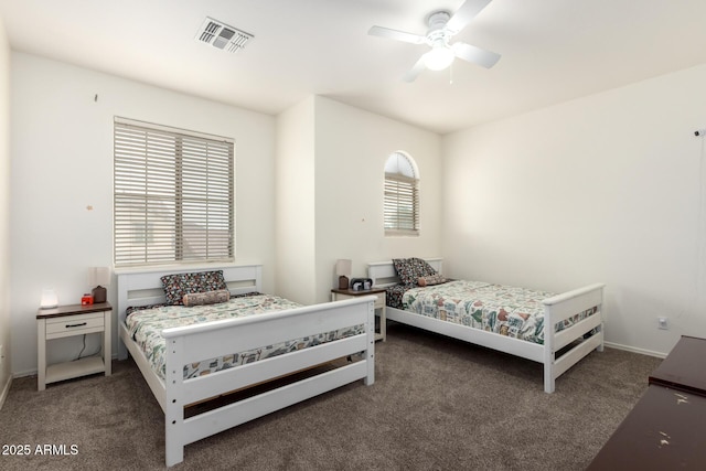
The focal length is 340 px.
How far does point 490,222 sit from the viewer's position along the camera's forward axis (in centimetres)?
477

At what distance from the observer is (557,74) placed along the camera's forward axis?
3332 mm

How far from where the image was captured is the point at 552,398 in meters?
2.53

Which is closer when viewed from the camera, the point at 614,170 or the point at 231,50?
the point at 231,50

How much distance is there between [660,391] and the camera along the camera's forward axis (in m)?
1.09

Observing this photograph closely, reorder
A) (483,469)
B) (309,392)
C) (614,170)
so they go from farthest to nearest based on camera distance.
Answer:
(614,170)
(309,392)
(483,469)

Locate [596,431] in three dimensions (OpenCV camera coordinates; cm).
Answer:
(150, 121, 211)

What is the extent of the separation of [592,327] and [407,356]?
182 centimetres

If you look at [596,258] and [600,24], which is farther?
[596,258]

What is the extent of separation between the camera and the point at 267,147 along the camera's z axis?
4.46m

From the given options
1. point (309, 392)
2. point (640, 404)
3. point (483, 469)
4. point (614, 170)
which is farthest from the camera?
point (614, 170)

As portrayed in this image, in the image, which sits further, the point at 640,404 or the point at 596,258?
the point at 596,258

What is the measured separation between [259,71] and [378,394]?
3.07m

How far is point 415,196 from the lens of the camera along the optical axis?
5.11 metres

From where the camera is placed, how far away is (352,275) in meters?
4.26

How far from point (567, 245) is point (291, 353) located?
3473mm

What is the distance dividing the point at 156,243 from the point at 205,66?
1854mm

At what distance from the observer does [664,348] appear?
133 inches

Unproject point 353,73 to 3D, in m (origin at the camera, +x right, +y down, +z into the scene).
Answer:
(0.01, -1.59, 3.34)

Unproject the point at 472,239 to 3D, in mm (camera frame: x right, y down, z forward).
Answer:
(1744, 64, 4980)

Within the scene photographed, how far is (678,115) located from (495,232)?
2.15 meters

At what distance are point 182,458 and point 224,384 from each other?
15.8 inches

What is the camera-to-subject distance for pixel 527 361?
3285 mm
